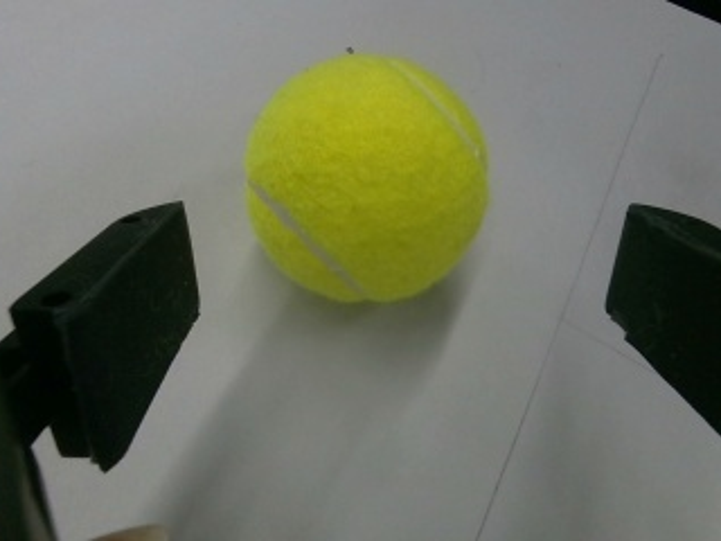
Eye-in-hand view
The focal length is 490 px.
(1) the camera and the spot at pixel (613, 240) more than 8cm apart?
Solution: Yes.
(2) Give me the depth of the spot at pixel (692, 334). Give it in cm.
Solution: 7.5cm.
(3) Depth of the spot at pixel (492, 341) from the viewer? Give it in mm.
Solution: 155mm.
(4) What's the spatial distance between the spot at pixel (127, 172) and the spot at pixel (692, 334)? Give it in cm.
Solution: 16.6cm.
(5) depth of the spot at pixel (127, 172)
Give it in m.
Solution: 0.167m.
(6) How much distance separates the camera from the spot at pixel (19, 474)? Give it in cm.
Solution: 4.7cm.
